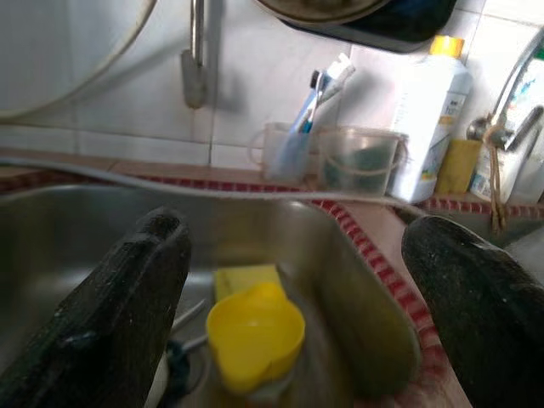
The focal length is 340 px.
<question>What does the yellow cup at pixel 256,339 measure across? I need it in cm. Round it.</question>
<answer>10 centimeters</answer>
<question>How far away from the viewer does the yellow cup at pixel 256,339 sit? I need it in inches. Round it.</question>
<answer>14 inches</answer>
